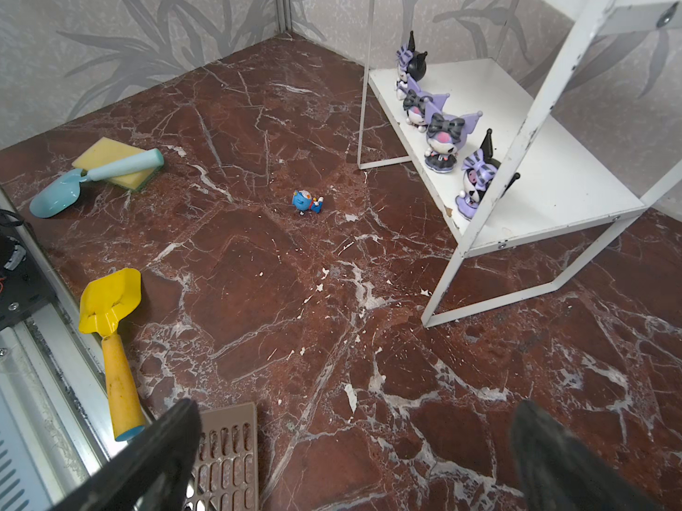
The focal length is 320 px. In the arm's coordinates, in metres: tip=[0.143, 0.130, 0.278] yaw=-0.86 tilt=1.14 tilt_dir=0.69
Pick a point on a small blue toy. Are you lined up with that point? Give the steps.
Small blue toy: pixel (304, 203)
Going straight down, the gripper lands at: (339, 473)
Offset right in the picture ≈ -0.057 m
Offset up in the picture ≈ 0.317 m
Picture right, in the arm's axes = (cos(yaw), sin(yaw)) = (cos(-0.86), sin(-0.86)) = (0.652, -0.758)
Picture up, in the arm's axes = (-sin(yaw), cos(yaw)) = (0.758, 0.652)
Move = offset right × picture right + offset up × picture up = -0.057 × (0.652, -0.758) + 0.317 × (0.758, 0.652) = (0.203, 0.250) m
New position = tip + move = (0.143, 0.130) + (0.203, 0.250) = (0.346, 0.380) m
Distance to move = √(0.203² + 0.250²) = 0.322 m
Lined up (within 0.02 m)? 0.322 ≥ 0.02, so no
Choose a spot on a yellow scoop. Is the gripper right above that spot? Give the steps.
Yellow scoop: pixel (112, 294)
Going straight down, the gripper lands at: (339, 473)
Offset right in the picture ≈ -0.278 m
Offset up in the picture ≈ 0.168 m
Picture right, in the arm's axes = (cos(yaw), sin(yaw)) = (cos(-0.86), sin(-0.86)) = (0.652, -0.758)
Picture up, in the arm's axes = (-sin(yaw), cos(yaw)) = (0.758, 0.652)
Move = offset right × picture right + offset up × picture up = -0.278 × (0.652, -0.758) + 0.168 × (0.758, 0.652) = (-0.054, 0.320) m
New position = tip + move = (0.143, 0.130) + (-0.054, 0.320) = (0.089, 0.450) m
Distance to move = √((-0.054)² + 0.320²) = 0.325 m
Lined up (within 0.02 m)? 0.325 ≥ 0.02, so no
